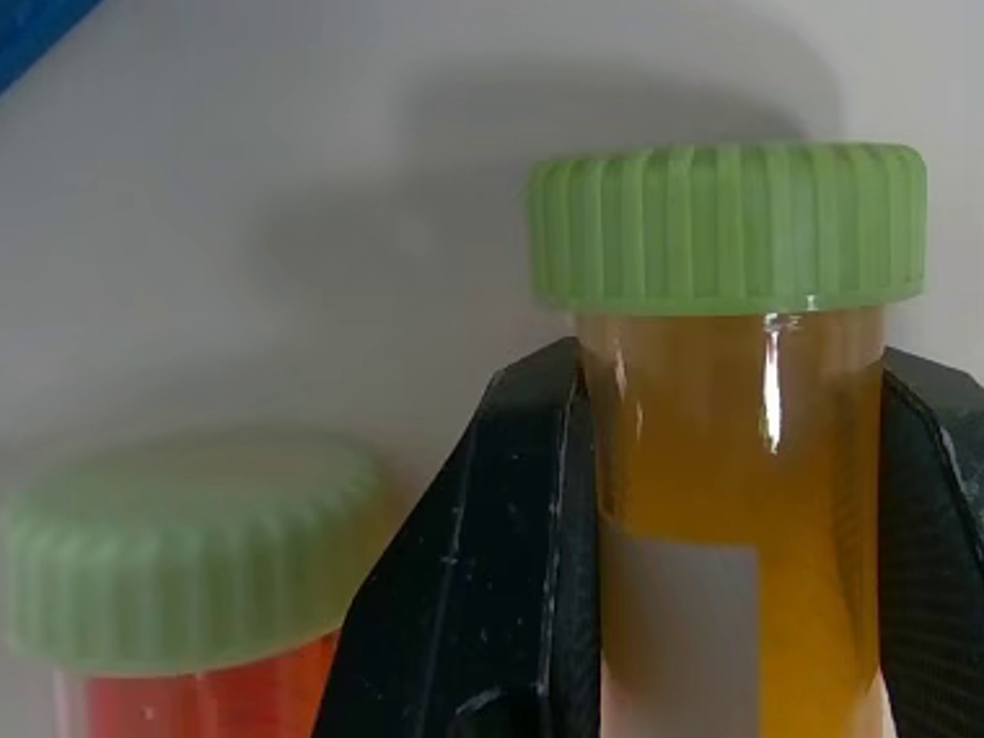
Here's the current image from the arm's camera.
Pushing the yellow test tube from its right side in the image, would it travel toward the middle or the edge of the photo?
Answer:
the middle
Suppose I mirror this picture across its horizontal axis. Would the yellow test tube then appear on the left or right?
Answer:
right
